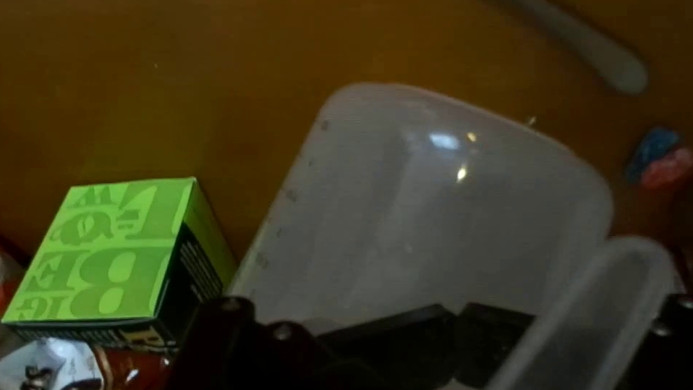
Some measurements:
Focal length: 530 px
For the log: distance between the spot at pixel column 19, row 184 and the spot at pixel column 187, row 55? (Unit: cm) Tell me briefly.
Around 13.2 cm, point to point.

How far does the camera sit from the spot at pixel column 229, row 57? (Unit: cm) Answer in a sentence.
The camera is 21.9 cm from the spot at pixel column 229, row 57.

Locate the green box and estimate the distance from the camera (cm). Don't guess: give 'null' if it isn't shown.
column 100, row 247, 23.8 cm

